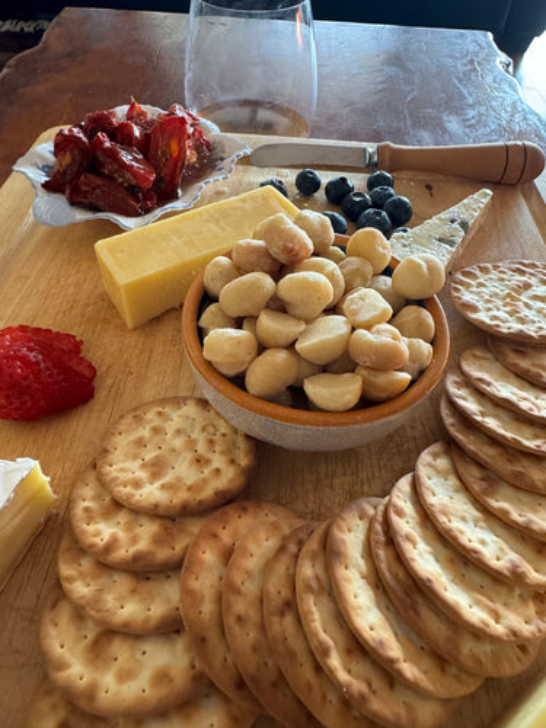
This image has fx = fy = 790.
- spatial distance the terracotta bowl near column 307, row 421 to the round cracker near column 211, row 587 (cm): 7
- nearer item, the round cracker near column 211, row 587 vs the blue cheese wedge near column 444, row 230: round cracker
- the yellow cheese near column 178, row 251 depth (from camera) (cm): 37
